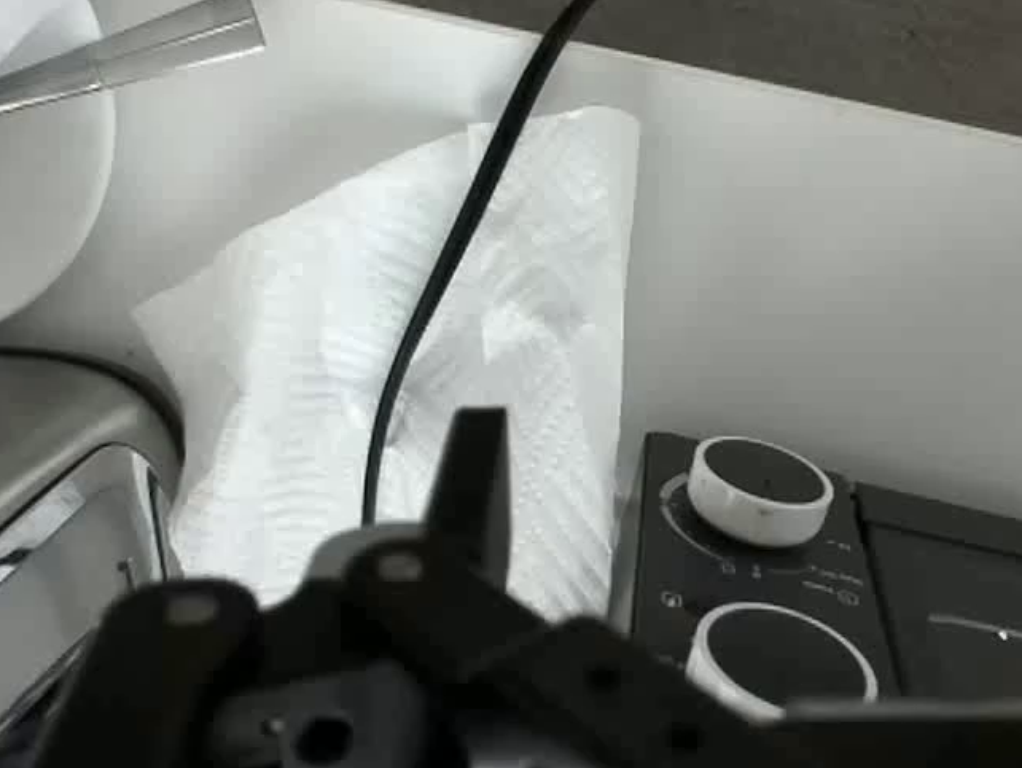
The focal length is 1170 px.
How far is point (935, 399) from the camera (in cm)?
41.6
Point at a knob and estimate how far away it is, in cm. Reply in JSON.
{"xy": [761, 494], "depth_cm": 32.8}
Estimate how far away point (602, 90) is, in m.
0.39
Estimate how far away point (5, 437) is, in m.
0.35
